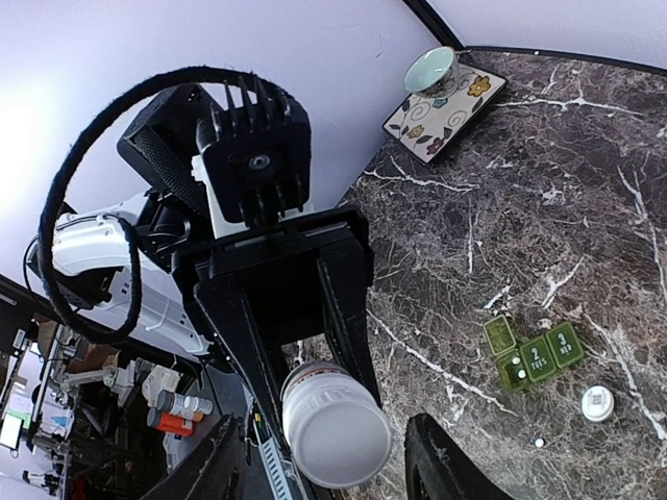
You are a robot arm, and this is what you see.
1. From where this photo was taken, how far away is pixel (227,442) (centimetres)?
7.8 cm.
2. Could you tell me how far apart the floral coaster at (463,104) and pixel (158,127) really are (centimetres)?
53.6 cm.
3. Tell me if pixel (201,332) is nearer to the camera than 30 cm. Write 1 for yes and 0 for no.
1
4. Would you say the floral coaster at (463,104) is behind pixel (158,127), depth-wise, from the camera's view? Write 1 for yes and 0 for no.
1
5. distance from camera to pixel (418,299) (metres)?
0.466 m.
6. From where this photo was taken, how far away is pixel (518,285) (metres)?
0.362 m.
